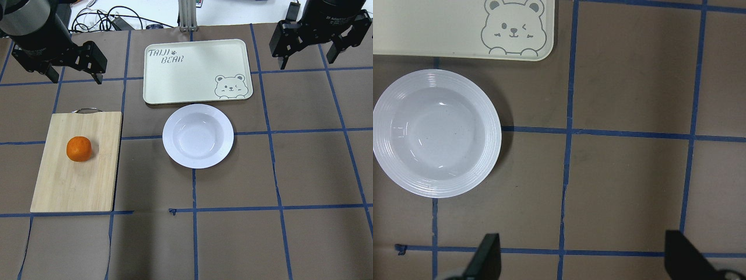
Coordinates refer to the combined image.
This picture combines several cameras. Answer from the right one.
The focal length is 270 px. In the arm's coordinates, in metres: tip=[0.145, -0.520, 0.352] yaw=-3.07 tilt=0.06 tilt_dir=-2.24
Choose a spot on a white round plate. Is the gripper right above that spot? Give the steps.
White round plate: pixel (492, 133)
Going straight down, the gripper lands at: (560, 161)
Error right in the picture ≈ -0.119 m
Error up in the picture ≈ 0.056 m
Picture right, in the arm's axes = (cos(yaw), sin(yaw)) = (cos(-3.07), sin(-3.07)) = (-0.997, -0.072)
Picture up, in the arm's axes = (-sin(yaw), cos(yaw)) = (0.072, -0.997)
Move = error right × picture right + error up × picture up = -0.119 × (-0.997, -0.072) + 0.056 × (0.072, -0.997) = (0.123, -0.047) m
Target = tip + move = (0.145, -0.520) + (0.123, -0.047) = (0.268, -0.567) m
Distance to move = √(0.123² + (-0.047)²) = 0.132 m
Lined up (within 0.02 m)? 0.132 ≥ 0.02, so no
